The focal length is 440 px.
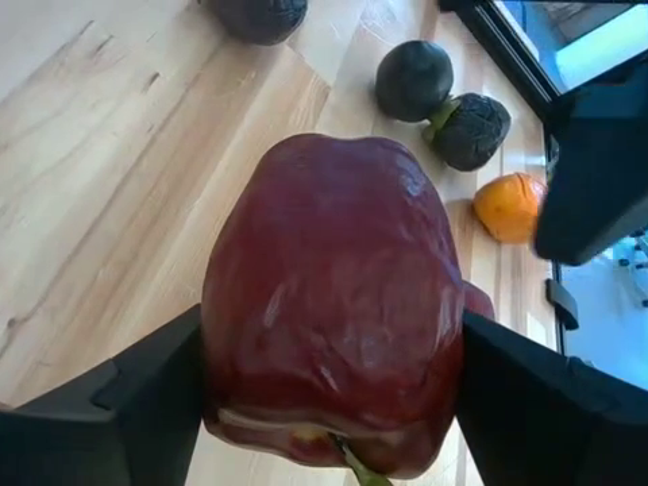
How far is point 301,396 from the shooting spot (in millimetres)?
81

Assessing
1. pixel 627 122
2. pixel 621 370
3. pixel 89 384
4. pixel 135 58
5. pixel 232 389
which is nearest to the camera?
pixel 89 384

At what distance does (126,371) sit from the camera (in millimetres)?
66

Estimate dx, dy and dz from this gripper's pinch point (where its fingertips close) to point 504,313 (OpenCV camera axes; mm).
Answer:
(152, 41, 276)

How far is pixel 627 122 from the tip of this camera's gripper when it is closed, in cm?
10.5

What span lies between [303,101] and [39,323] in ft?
0.682

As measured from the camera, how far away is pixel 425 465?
0.303ft

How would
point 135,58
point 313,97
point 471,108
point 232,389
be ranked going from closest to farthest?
point 232,389 → point 135,58 → point 313,97 → point 471,108

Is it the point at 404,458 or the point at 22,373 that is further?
the point at 22,373

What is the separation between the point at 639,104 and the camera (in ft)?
0.450

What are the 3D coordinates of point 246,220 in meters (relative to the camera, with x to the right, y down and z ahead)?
(-0.017, -0.005, 0.096)

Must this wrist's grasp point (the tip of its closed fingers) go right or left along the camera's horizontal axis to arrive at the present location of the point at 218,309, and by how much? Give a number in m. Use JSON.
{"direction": "left", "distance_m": 0.024}

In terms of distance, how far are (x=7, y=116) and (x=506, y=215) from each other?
0.349 metres

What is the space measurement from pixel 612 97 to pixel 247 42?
207 mm

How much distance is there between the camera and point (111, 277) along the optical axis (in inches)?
6.86

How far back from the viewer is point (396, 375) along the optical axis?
8.3 centimetres

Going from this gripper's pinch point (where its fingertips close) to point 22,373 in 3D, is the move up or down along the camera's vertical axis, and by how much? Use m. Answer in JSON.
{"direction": "down", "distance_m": 0.025}

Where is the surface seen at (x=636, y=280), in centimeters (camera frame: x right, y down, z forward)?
(253.8, 30.4, 372.6)

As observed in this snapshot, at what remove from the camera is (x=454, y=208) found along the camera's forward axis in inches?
15.10

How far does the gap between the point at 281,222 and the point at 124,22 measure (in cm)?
19.0

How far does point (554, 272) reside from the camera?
0.488 meters

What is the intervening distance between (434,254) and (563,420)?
37 mm

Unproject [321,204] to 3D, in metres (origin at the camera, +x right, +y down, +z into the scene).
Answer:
(-0.001, -0.008, 0.093)

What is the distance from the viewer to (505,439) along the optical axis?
0.079 m

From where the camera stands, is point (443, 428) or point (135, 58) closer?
point (443, 428)

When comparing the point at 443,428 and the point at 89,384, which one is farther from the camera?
the point at 443,428

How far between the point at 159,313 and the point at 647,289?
452.7 centimetres
